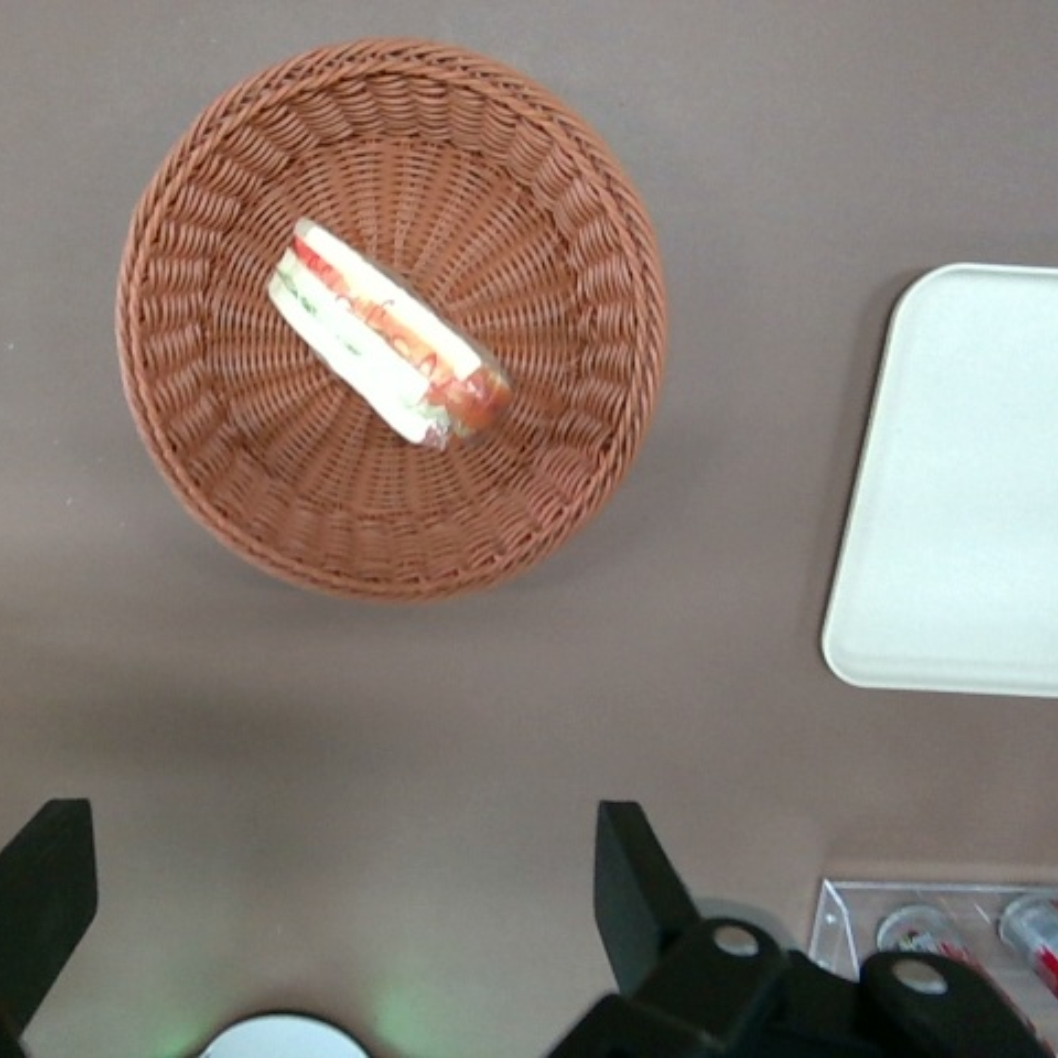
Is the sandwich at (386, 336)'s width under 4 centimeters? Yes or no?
No.
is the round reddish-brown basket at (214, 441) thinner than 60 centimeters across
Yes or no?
Yes.
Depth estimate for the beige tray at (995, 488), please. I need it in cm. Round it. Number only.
52
